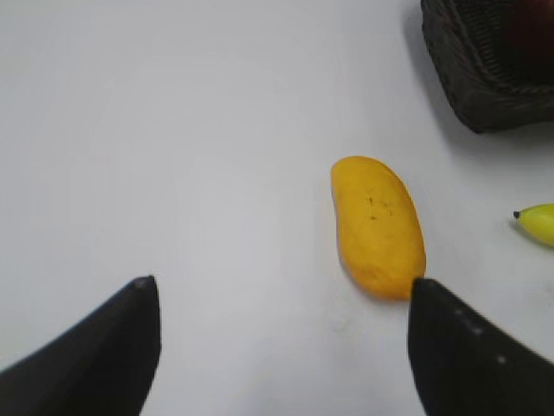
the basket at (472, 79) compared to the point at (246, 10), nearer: the basket at (472, 79)
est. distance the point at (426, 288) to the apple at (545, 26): 37.8 centimeters
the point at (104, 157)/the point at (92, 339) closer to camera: the point at (92, 339)
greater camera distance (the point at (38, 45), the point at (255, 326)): the point at (38, 45)
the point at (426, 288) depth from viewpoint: 11.1 centimeters
